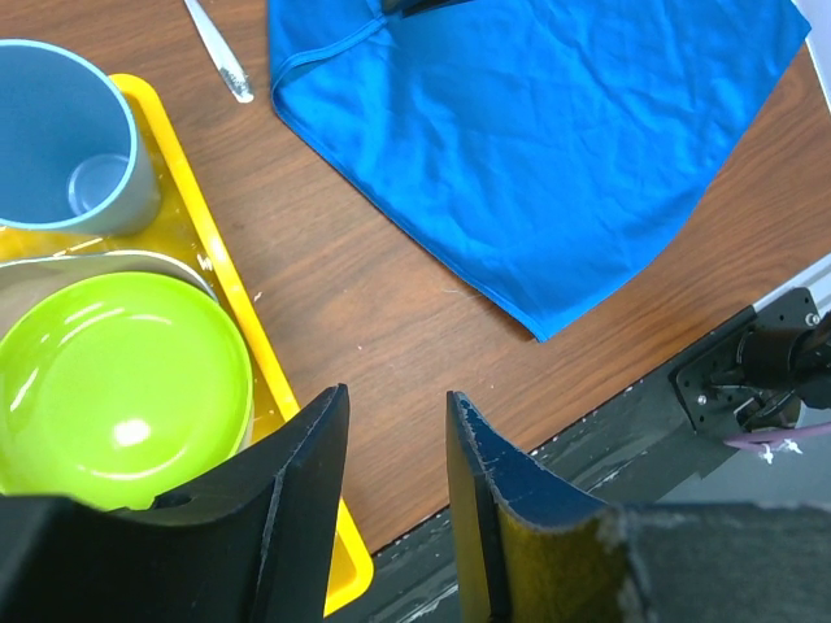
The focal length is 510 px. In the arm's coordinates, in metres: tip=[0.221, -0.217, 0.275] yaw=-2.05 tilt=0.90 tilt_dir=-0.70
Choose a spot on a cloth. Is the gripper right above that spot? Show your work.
Cloth: pixel (540, 139)
Spot straight below the gripper: (319, 356)
Offset right in the picture ≈ 0.194 m
Offset up in the picture ≈ 0.194 m
Picture right, in the arm's axes = (cos(yaw), sin(yaw)) = (cos(-2.05), sin(-2.05)) = (-0.461, -0.887)
Picture up, in the arm's axes = (-sin(yaw), cos(yaw)) = (0.887, -0.461)
Move = offset right × picture right + offset up × picture up = 0.194 × (-0.461, -0.887) + 0.194 × (0.887, -0.461) = (0.083, -0.262) m
Target = tip + move = (0.221, -0.217) + (0.083, -0.262) = (0.304, -0.479) m
Distance to move = √(0.083² + (-0.262)²) = 0.275 m
Lined up (within 0.02 m)? 0.275 ≥ 0.02, so no
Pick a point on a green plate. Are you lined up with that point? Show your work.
Green plate: pixel (127, 386)
Spot straight below the gripper: (319, 356)
Offset right in the picture ≈ -0.120 m
Offset up in the picture ≈ -0.014 m
Picture right, in the arm's axes = (cos(yaw), sin(yaw)) = (cos(-2.05), sin(-2.05)) = (-0.461, -0.887)
Picture up, in the arm's axes = (-sin(yaw), cos(yaw)) = (0.887, -0.461)
Move = offset right × picture right + offset up × picture up = -0.120 × (-0.461, -0.887) + (-0.014) × (0.887, -0.461) = (0.043, 0.113) m
Target = tip + move = (0.221, -0.217) + (0.043, 0.113) = (0.264, -0.104) m
Distance to move = √(0.043² + 0.113²) = 0.121 m
Lined up (within 0.02 m)? 0.121 ≥ 0.02, so no
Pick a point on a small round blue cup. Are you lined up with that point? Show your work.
Small round blue cup: pixel (75, 169)
Spot straight below the gripper: (319, 356)
Offset right in the picture ≈ -0.167 m
Offset up in the picture ≈ 0.130 m
Picture right, in the arm's axes = (cos(yaw), sin(yaw)) = (cos(-2.05), sin(-2.05)) = (-0.461, -0.887)
Picture up, in the arm's axes = (-sin(yaw), cos(yaw)) = (0.887, -0.461)
Move = offset right × picture right + offset up × picture up = -0.167 × (-0.461, -0.887) + 0.130 × (0.887, -0.461) = (0.192, 0.088) m
Target = tip + move = (0.221, -0.217) + (0.192, 0.088) = (0.413, -0.129) m
Distance to move = √(0.192² + 0.088²) = 0.211 m
Lined up (within 0.02 m)? 0.211 ≥ 0.02, so no
